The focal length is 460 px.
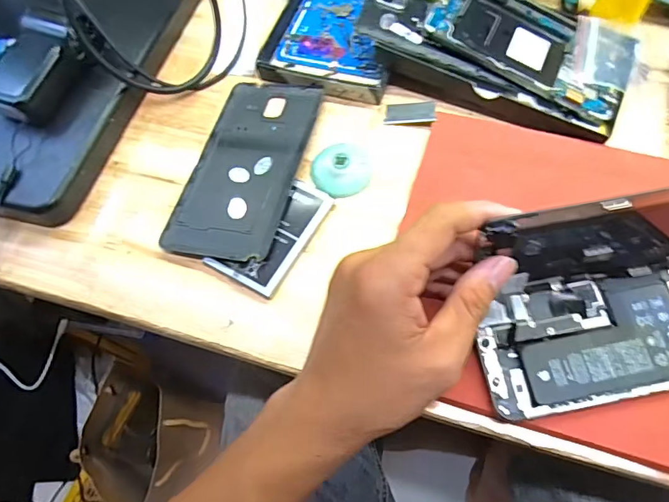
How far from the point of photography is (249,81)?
369 millimetres

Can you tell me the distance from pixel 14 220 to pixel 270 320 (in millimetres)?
196

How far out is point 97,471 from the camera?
2.244ft

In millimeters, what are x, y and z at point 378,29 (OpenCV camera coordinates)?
(32, -158, 324)

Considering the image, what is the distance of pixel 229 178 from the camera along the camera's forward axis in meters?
0.325

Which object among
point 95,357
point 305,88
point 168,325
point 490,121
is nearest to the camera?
point 168,325

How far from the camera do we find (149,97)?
14.64 inches

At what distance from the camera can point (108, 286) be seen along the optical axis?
0.309 metres

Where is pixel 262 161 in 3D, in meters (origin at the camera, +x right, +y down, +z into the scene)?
(-0.049, -0.063, 0.327)

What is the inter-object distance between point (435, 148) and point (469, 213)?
0.123 m

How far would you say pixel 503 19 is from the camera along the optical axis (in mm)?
330

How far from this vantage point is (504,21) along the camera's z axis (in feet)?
1.080

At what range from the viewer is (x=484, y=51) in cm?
31.9

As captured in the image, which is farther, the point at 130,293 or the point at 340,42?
the point at 340,42

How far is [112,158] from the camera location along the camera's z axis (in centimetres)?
35.1

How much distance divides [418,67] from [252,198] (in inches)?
6.03

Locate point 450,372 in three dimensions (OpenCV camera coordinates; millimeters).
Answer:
(52, 54, 199)

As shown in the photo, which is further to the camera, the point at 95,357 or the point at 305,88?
the point at 95,357

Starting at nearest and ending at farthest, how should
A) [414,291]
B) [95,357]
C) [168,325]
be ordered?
[414,291] → [168,325] → [95,357]

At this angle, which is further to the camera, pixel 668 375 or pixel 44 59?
pixel 44 59

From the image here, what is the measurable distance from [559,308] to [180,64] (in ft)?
1.117

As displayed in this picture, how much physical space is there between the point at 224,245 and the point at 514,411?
199 millimetres

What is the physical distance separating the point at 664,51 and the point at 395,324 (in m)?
0.327
